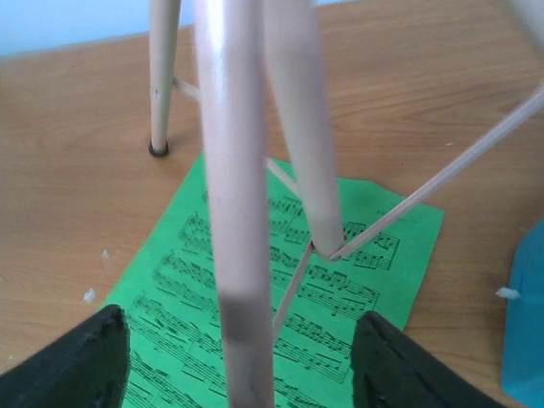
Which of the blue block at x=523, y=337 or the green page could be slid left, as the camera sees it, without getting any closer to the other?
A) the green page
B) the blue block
A

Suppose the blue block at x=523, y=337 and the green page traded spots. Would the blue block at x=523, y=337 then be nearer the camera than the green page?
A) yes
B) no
B

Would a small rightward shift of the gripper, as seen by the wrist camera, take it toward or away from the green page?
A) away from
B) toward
A

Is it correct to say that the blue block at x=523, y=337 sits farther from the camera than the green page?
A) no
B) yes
A

